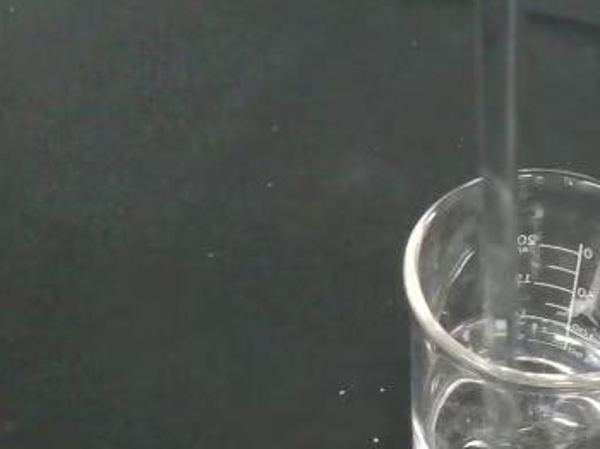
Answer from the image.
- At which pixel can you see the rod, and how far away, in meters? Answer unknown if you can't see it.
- (498, 113), 0.42 m
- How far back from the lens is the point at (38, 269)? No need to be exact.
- Roughly 0.39 m.
